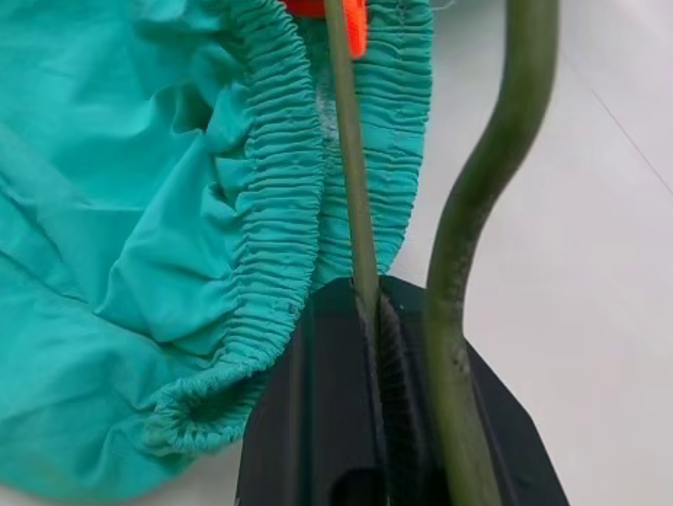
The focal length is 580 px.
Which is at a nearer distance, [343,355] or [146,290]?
[343,355]

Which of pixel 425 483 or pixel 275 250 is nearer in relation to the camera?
pixel 425 483

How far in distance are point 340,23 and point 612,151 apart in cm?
25.1

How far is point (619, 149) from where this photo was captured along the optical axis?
30.2 cm

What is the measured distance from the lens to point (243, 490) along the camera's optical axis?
6.1 centimetres

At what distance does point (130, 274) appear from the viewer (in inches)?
4.50

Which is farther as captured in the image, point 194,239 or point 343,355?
point 194,239

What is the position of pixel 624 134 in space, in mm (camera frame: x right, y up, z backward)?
(153, 63, -309)

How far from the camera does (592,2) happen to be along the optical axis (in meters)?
0.339

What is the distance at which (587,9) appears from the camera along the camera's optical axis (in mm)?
335

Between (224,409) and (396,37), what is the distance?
8.0cm

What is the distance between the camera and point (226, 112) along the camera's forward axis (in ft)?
0.377

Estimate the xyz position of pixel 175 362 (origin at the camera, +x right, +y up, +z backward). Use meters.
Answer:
(-0.033, -0.023, -0.116)

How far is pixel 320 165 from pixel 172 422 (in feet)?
0.177

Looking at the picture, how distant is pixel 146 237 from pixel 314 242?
1.39 inches

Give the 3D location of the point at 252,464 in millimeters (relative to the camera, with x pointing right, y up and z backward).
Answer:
(-9, -23, -63)

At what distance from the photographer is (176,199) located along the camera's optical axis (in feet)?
0.381

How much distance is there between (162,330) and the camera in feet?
0.373

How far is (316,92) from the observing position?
0.116m
